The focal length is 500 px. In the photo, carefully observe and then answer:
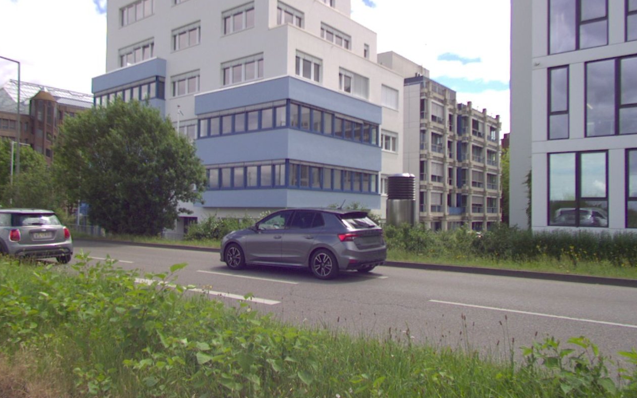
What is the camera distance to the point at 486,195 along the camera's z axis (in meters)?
74.4

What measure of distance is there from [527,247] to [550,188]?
8.86 ft

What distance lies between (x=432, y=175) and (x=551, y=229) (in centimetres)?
3935

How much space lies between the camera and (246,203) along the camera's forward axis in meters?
32.7

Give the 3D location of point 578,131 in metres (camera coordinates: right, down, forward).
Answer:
(10.40, -2.63, 20.88)

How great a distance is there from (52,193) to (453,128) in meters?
53.5

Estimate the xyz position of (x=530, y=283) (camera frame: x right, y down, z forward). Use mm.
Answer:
(3930, 1530, 9654)

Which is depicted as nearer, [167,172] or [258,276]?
[258,276]

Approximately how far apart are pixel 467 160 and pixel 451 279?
6277cm

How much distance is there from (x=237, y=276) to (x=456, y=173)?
2475 inches

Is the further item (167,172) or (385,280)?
(167,172)

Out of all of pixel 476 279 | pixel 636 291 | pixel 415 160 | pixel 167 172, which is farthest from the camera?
pixel 415 160

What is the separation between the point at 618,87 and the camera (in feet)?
66.2

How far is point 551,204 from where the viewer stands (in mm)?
21688

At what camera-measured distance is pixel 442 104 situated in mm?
63346

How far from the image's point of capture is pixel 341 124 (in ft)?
118

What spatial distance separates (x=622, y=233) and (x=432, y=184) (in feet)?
133

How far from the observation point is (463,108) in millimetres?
69592

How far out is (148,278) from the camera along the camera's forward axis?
10.2 metres

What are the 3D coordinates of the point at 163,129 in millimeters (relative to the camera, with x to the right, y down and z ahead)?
(-6573, -2851, 20737)

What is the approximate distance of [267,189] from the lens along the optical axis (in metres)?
31.6

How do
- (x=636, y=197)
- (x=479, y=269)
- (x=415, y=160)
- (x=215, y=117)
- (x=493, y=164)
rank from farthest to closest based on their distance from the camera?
(x=493, y=164), (x=415, y=160), (x=215, y=117), (x=636, y=197), (x=479, y=269)

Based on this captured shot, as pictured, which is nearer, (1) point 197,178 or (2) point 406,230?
(2) point 406,230
